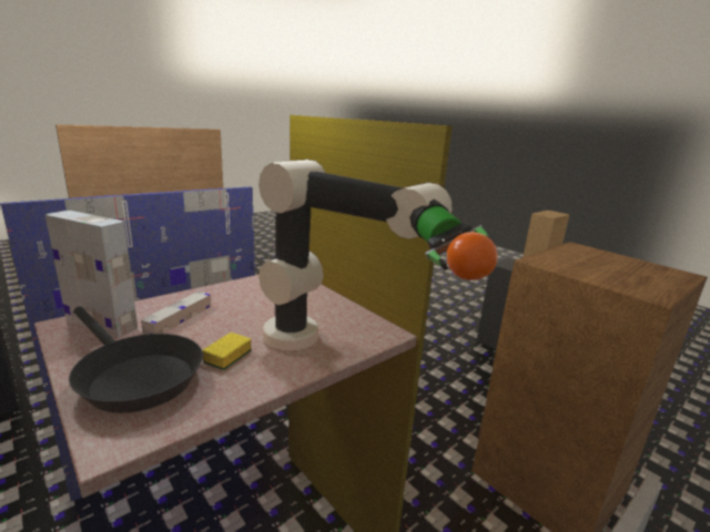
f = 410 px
i need the depth for pixel <113, 137>
a) 2315 millimetres
b) 4054 millimetres
c) 755 millimetres
d) 1322 millimetres
a) 2315 millimetres
depth of the box at <93, 269>
a) 957 millimetres
b) 1641 millimetres
a) 957 millimetres
Which has the lower depth value, pixel <305, 186> or pixel <31, 387>?
a) pixel <31, 387>
b) pixel <305, 186>
b) pixel <305, 186>
Could you estimate how far the sponge at <226, 350> is from the camera?
a) 336 millimetres
b) 554 millimetres
c) 915 millimetres
c) 915 millimetres
I want to know how far pixel <419, 166> is from the camera.
a) 981 millimetres
b) 560 millimetres
a) 981 millimetres
